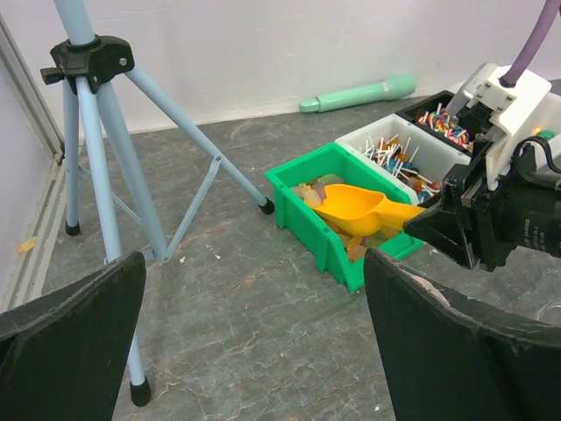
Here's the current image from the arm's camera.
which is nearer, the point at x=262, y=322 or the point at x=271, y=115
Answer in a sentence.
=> Pretty sure it's the point at x=262, y=322.
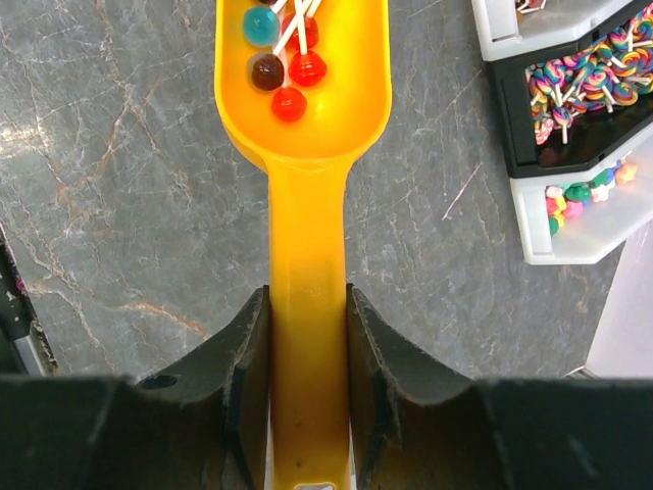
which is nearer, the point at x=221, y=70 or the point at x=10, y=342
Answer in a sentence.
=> Pretty sure it's the point at x=221, y=70.
